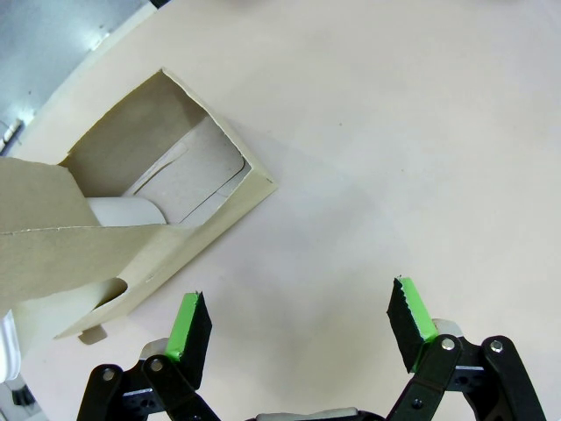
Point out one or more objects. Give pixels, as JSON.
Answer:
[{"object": "carrier", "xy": [150, 228]}]

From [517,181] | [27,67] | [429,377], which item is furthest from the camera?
[27,67]

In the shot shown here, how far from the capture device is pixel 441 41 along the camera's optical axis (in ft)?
0.745

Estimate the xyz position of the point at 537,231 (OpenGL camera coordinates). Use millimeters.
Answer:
(219, -14, -208)

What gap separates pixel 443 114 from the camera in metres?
0.225

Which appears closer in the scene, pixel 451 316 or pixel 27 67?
pixel 451 316

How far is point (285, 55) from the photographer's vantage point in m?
0.245

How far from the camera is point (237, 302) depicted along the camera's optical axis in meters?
0.240

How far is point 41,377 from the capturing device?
0.880 feet

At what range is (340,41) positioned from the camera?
0.239m

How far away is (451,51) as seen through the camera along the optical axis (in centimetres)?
22.5

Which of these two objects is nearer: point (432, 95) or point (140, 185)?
point (432, 95)

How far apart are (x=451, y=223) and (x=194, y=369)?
207 millimetres

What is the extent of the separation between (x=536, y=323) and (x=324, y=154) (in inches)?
9.48

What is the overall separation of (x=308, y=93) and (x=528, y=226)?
0.710 ft

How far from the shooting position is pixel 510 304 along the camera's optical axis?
0.684 feet

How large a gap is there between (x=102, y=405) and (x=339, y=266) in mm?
188

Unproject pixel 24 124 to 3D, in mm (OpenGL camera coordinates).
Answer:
(-1518, 534, -1392)
